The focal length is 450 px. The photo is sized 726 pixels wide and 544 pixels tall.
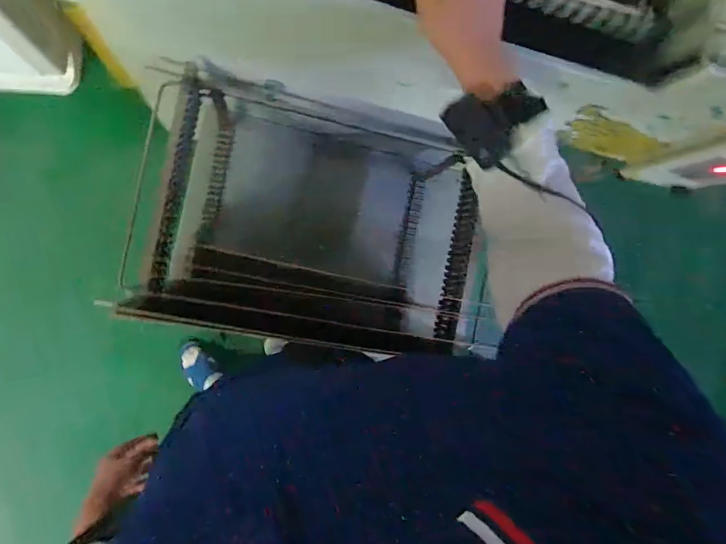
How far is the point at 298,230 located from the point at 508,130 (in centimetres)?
69.6

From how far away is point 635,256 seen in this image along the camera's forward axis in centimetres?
91.2

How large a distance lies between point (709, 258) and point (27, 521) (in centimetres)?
193.2

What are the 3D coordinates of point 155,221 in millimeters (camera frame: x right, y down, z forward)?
(-332, -81, 704)

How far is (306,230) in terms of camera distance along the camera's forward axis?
3.485 ft

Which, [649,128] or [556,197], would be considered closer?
[556,197]

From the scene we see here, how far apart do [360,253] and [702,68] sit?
2.213 ft

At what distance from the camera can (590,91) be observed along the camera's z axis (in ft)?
2.25

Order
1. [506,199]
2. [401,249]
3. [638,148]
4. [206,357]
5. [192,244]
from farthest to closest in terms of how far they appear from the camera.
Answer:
[206,357] > [401,249] > [192,244] > [638,148] > [506,199]

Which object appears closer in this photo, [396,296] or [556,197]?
[556,197]

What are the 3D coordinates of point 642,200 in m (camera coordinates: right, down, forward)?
(0.479, -0.124, 0.809)

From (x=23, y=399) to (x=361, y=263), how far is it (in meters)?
1.28

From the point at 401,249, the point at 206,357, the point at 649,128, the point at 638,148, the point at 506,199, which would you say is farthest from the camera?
the point at 206,357

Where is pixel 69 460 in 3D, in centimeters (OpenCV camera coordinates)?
(-99.8, 63.8, 147.5)

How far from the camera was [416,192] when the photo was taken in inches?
39.83

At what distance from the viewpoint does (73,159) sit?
1426 millimetres

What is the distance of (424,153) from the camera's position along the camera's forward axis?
956 mm

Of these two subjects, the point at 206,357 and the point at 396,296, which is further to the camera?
the point at 206,357

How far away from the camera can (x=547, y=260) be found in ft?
1.45

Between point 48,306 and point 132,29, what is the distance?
1210mm

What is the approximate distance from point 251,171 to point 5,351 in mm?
1147

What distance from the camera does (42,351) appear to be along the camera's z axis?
147.9cm

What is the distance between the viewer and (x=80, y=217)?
1471 millimetres
